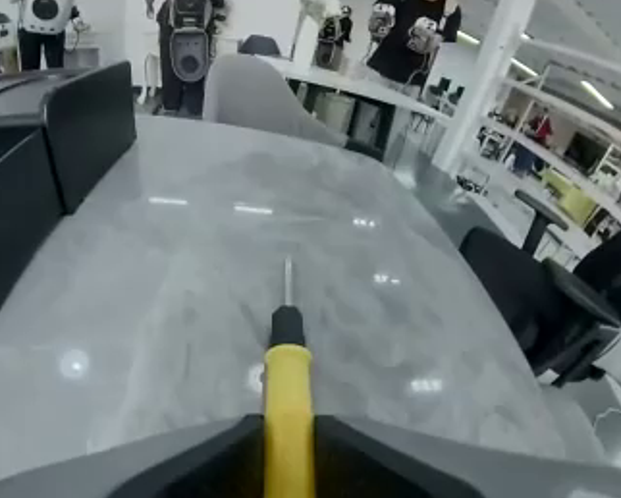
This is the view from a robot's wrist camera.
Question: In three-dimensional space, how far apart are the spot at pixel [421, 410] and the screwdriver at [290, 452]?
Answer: 7.1 centimeters

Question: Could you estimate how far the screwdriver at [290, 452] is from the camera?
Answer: 9.1 centimeters

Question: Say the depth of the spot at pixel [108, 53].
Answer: 239.4 centimeters

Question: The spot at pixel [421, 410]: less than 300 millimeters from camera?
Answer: yep

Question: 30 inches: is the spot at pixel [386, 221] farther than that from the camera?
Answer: nope

